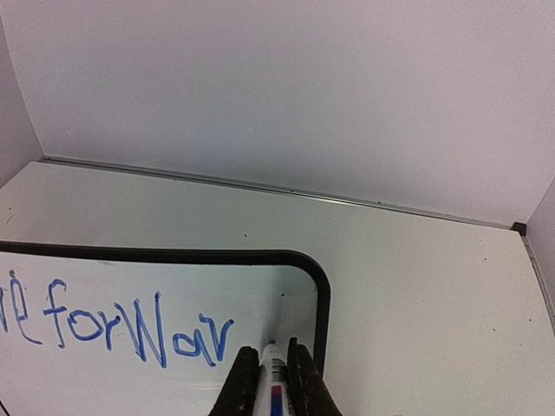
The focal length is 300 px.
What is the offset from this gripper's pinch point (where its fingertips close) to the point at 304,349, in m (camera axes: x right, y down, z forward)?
(0.008, -0.007, -0.007)

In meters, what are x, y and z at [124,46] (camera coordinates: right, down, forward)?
(-0.248, -0.277, 0.413)

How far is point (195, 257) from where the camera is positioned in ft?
0.417

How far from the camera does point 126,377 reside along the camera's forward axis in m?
0.145

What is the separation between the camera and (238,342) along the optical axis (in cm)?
13.7

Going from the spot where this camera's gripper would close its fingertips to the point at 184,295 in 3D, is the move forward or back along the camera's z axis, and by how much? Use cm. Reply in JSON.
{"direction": "forward", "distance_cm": 3.7}

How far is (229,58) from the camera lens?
0.395 metres

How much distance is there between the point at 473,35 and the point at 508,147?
0.612 feet

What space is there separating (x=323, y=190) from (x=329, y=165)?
0.053 metres

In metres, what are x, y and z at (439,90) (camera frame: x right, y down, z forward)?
(0.231, -0.164, 0.343)

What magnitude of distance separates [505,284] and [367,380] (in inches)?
10.45

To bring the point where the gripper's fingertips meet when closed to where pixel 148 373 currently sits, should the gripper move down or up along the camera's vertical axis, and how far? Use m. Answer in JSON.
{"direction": "down", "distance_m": 0.042}

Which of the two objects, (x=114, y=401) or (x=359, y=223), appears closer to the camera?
(x=114, y=401)

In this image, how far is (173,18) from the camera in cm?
36.8

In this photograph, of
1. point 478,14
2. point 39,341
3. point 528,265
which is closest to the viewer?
point 39,341

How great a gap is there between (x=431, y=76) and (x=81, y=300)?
1.436 ft

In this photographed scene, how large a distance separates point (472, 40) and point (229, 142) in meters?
0.406

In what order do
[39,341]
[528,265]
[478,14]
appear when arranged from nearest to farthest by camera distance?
[39,341]
[478,14]
[528,265]

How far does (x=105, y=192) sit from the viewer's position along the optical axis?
19.75 inches

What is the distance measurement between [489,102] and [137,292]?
462 mm

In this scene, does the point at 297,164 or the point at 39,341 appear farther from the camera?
the point at 297,164

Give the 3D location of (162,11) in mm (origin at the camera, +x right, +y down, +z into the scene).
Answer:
(-163, -299, 362)

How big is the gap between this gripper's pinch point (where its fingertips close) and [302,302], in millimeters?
39

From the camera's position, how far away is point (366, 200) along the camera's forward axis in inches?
19.65

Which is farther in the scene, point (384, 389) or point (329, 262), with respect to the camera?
point (329, 262)

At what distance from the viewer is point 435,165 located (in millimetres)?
419

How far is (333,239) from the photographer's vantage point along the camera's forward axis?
0.419 m
